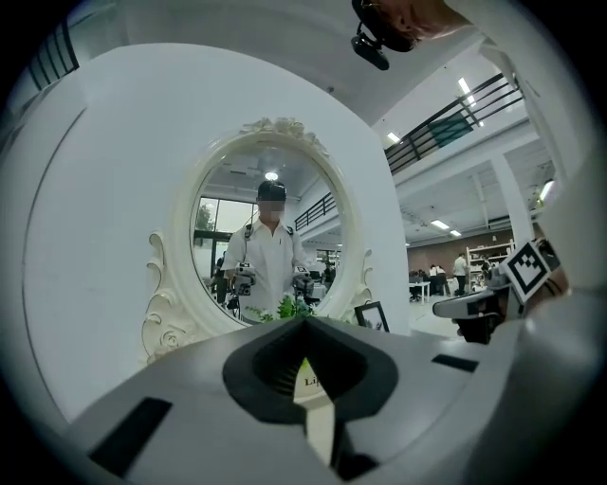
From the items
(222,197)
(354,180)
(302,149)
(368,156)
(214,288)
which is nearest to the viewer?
(214,288)

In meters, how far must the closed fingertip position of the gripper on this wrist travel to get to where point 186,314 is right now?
0.308

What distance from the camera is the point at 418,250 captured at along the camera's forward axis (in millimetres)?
5640

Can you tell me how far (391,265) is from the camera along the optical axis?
57.8cm

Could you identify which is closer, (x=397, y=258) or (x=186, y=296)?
(x=186, y=296)

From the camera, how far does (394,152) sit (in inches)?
108.25

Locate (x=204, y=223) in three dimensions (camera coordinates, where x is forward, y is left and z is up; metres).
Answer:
(0.327, 0.254, 0.054)

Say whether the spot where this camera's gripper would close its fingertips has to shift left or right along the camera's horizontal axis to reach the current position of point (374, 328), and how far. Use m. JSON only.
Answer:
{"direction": "right", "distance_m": 0.215}

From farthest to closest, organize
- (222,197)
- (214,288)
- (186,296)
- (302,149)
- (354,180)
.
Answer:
(354,180)
(302,149)
(222,197)
(214,288)
(186,296)

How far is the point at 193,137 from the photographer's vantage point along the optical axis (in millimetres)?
297

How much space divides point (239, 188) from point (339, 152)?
439 mm

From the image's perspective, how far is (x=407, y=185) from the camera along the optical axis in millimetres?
2409

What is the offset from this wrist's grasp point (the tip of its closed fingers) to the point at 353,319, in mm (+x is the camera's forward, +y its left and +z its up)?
(292, -150, -184)

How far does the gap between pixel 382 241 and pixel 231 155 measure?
2.121ft

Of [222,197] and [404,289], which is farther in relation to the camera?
[404,289]

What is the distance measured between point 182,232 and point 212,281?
137 mm

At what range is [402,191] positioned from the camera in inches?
99.74

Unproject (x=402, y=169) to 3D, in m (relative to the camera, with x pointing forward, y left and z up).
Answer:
(2.562, -2.198, 1.650)

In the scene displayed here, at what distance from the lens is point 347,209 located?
490 mm

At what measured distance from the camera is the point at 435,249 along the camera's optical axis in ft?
16.526

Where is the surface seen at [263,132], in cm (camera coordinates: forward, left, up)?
(38.1, 12.6, 35.8)

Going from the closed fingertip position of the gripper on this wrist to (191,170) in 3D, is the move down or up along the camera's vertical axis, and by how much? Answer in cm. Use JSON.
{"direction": "up", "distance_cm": 24.2}

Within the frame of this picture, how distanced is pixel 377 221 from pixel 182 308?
0.709 metres

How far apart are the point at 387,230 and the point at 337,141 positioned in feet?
1.544

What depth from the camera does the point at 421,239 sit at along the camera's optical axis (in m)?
5.224

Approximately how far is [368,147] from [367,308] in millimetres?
854
